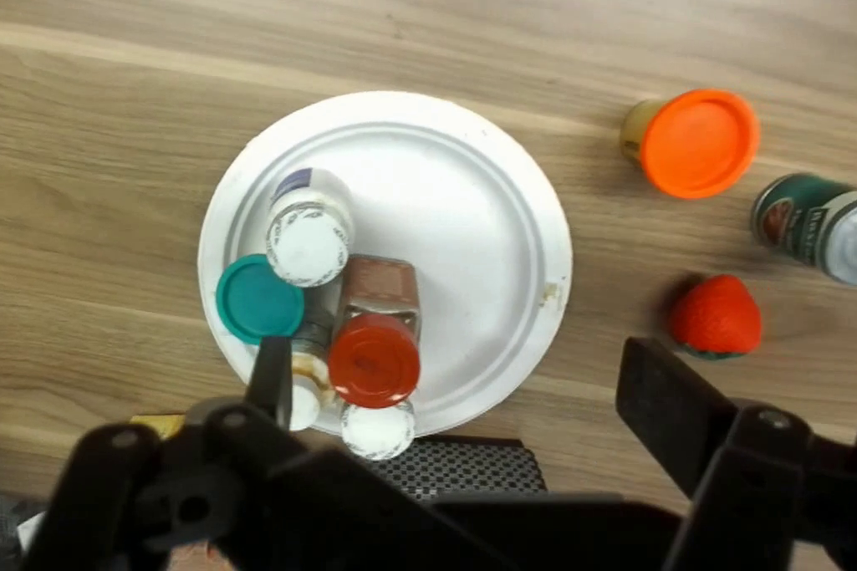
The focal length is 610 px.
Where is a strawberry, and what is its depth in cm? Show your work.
Position in the image: (715, 317)
Edge pixels: (714, 276), (714, 354)
Apparent size = 354 - 276 = 78 px
Physical size ≈ 4.4 cm
Depth = focal length · physical size / apparent size = 610 · 4.4 / 78 = 34.4 cm
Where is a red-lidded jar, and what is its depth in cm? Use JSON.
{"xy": [374, 362], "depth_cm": 28.4}
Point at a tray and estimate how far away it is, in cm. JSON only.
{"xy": [472, 204], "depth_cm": 36.3}
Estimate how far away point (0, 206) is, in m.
0.39
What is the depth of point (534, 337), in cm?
37.1
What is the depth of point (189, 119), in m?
0.36
